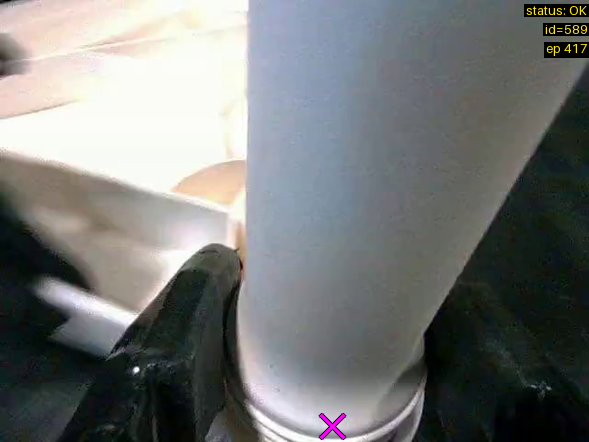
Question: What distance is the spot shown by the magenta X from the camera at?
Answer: 0.076 m

